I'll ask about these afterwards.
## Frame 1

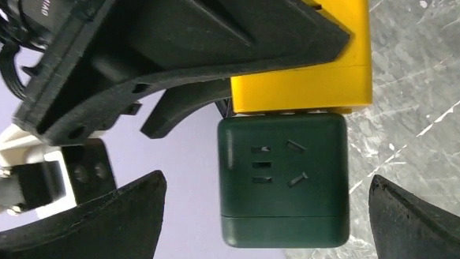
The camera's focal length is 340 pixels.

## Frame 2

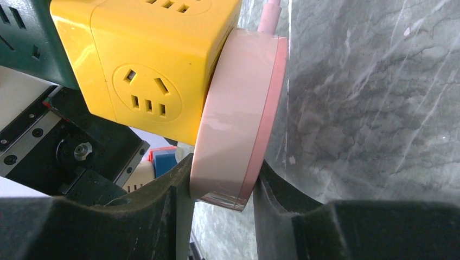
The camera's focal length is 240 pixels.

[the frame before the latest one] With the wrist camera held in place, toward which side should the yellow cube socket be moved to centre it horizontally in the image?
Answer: Left
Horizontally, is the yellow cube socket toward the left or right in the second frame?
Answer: Left
